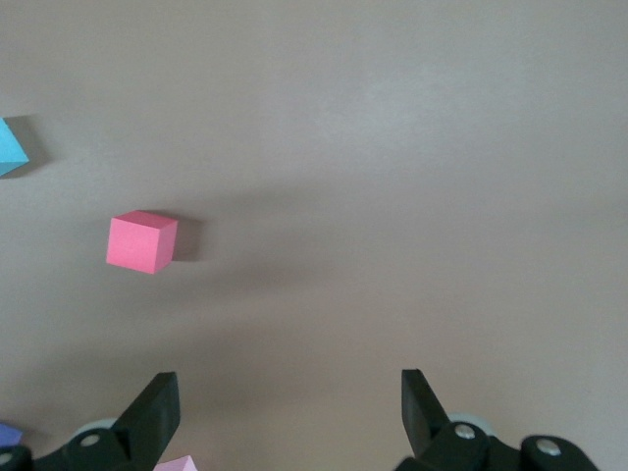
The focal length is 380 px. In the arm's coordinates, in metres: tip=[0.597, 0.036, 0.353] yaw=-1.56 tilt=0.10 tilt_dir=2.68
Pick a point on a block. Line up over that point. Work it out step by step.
Block: pixel (142, 235)
Going straight down, the gripper lands at: (317, 227)
Error right in the image ≈ -0.212 m
Error up in the image ≈ 0.003 m
Image right, in the arm's axes = (cos(yaw), sin(yaw)) = (cos(-1.56), sin(-1.56)) = (0.011, -1.000)
Image up, in the arm's axes = (-sin(yaw), cos(yaw)) = (1.000, 0.011)
Move = error right × image right + error up × image up = -0.212 × (0.011, -1.000) + 0.003 × (1.000, 0.011) = (0.001, 0.212) m
Target = tip + move = (0.597, 0.036) + (0.001, 0.212) = (0.598, 0.248) m
Length of the move = √(0.001² + 0.212²) = 0.212 m
Lined up before moving (within 0.02 m)? 0.212 ≥ 0.02, so no
